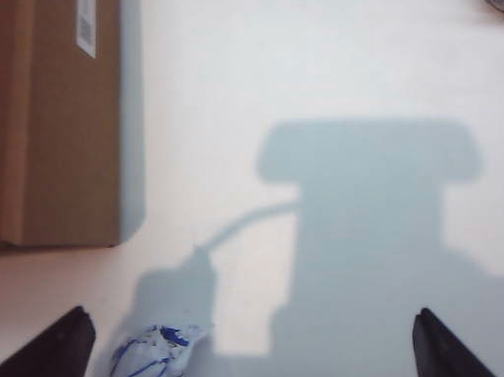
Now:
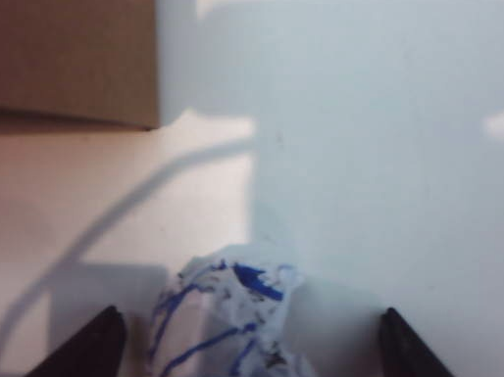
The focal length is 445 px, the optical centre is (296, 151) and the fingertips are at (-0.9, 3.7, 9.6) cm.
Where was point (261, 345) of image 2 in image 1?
[171, 371]
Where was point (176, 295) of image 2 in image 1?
[124, 347]
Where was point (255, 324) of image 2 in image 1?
[169, 359]
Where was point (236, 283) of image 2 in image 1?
[161, 337]
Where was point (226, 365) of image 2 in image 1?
out of view
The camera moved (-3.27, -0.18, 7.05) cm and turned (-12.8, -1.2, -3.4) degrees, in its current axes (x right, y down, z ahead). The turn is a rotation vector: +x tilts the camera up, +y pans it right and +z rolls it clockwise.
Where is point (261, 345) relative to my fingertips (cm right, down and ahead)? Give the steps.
Match in image 1: (171, 371)
Lens distortion: small
With the camera's turn undone = (171, 371) rotated by (12.8, 1.2, 3.4) degrees = (181, 250)
Shift in y = 250 - 345 = -95 px
Pixels from centre = 250 - 151 = 99 px
Depth = (focal length * move down - pixels from centre * move ahead) / shift = (445 * (-0.18) - 99 * 7.05) / (-95) = (-80.1 - 697.95) / (-95) = -778.05 / (-95) = 8.2 cm
Right of the camera = (x - centre x) * depth / focal length = (261 - 296) * 8.2 / 445 = -0.6 cm
Down from the camera = (y - centre y) * depth / focal length = (345 - 151) * 8.2 / 445 = 3.6 cm
From the fingertips = (right, down, depth) - fingertips = (-0.6, 3.6, 8.2) - (-0.9, 3.7, 9.6) = (0.3, -0.1, -1.4) cm
Would the fingertips close on that exact spot? yes
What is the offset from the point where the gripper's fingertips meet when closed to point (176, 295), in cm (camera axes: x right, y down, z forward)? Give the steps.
Match in image 1: (124, 347)
Lens distortion: small
With the camera's turn undone = (124, 347) rotated by (12.8, 1.2, 3.4) degrees = (138, 227)
Shift in y = 227 - 295 = -68 px
Pixels from centre = 227 - 151 = 76 px
Depth = (focal length * move down - pixels from centre * move ahead) / shift = (445 * (-0.18) - 76 * 7.05) / (-68) = (-80.1 - 535.8) / (-68) = -615.9 / (-68) = 9.1 cm
Right of the camera = (x - centre x) * depth / focal length = (176 - 296) * 9.1 / 445 = -2.5 cm
Down from the camera = (y - centre y) * depth / focal length = (295 - 151) * 9.1 / 445 = 2.9 cm
From the fingertips = (right, down, depth) - fingertips = (-2.5, 2.9, 9.1) - (-0.9, 3.7, 9.6) = (-1.6, -0.8, -0.5) cm
Would the fingertips close on that exact spot? yes
